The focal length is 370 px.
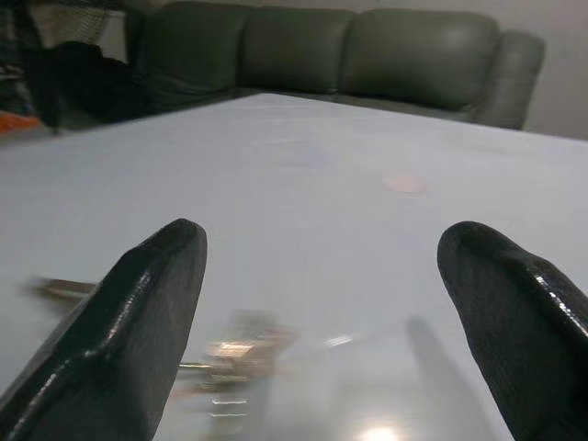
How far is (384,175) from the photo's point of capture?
39.6 centimetres

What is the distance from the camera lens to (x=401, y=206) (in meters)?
0.33

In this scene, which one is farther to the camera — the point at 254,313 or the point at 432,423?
the point at 254,313

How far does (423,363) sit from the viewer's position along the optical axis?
0.17 meters

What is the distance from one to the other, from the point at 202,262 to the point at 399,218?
0.23 metres

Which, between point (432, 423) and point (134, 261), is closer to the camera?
point (134, 261)

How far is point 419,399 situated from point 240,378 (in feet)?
0.25

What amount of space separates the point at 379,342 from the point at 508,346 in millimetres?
118

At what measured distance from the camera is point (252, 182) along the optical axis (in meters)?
0.35

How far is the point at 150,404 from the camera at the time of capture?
0.219 ft

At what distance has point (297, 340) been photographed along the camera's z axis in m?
0.18

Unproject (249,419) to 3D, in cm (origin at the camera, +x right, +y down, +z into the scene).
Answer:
(-1.8, 8.0, 14.4)

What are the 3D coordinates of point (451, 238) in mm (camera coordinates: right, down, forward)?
(41, 7, 99)

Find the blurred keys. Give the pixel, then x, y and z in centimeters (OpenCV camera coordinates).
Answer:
(233, 353), at (-2.9, 6.4, 17.1)

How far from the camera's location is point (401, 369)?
0.560 ft

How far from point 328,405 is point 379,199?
0.22 meters

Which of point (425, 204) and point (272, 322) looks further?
point (425, 204)

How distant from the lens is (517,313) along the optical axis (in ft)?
0.23
